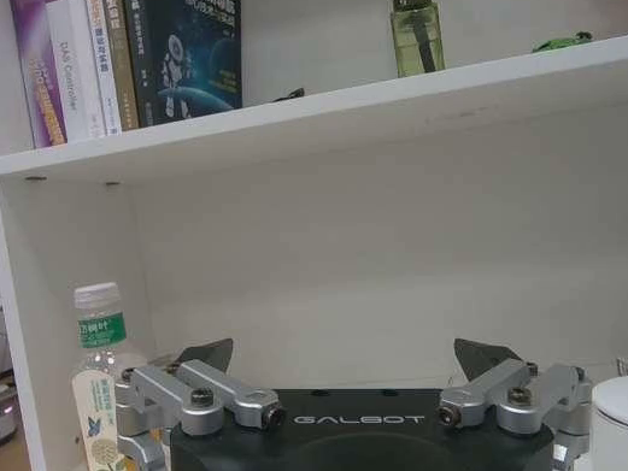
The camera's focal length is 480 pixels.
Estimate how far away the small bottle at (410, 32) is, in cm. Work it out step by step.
Physical size ≈ 4.5 cm
Edge pixels: (394, 34), (439, 29)
Size in the image = √((439 − 394)² + (34 − 29)²) = 45 px
Distance = focal length × physical size ÷ size in the image = 480 × 4.5 ÷ 45 = 48.0 cm
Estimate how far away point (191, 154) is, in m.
0.517
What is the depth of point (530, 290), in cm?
61.2
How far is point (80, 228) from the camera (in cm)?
58.3
